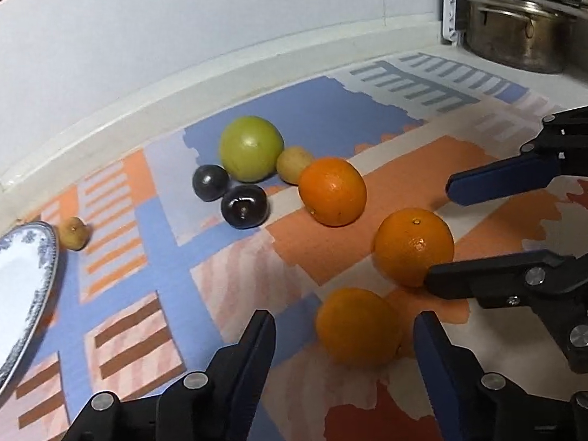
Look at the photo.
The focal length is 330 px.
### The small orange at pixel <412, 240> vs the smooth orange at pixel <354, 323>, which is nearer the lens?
smooth orange

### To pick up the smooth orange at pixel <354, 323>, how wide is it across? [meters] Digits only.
0.035

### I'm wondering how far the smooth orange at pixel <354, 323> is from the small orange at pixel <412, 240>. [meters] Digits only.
0.049

